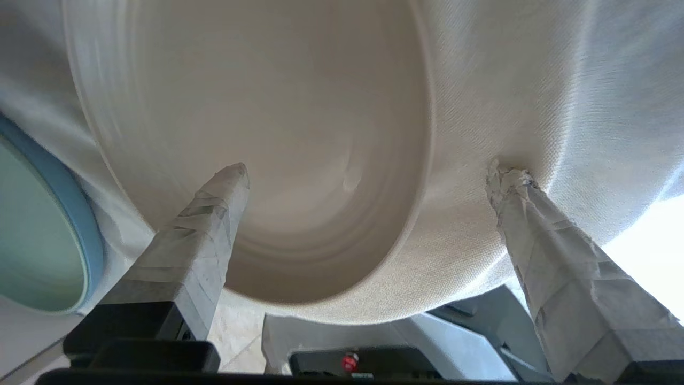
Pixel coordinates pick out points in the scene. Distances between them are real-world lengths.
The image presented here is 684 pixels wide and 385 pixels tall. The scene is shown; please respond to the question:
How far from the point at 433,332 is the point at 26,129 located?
0.476 meters

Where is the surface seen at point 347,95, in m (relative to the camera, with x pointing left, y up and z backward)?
(-0.001, 0.046, -0.163)

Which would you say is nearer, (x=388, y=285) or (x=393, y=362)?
(x=388, y=285)

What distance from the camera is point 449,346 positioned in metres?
0.466

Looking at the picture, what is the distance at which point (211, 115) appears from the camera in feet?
0.605

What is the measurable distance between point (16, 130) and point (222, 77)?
0.610ft

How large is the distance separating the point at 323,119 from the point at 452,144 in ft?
0.205

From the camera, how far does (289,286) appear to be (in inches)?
7.18

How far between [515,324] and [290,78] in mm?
525

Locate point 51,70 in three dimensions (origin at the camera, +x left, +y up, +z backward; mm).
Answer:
(207, 86, -239)

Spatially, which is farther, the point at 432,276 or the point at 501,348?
the point at 501,348

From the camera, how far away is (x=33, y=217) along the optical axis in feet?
0.921

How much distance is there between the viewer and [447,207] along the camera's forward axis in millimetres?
164

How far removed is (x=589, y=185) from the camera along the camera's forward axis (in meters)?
0.150

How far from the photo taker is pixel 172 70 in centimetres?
17.7

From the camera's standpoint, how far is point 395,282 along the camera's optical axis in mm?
179

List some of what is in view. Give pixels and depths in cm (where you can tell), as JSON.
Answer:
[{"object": "plate", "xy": [278, 134], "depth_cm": 17.7}, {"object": "cloth", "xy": [507, 96]}]

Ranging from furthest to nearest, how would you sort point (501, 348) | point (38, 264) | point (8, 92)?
point (501, 348)
point (38, 264)
point (8, 92)
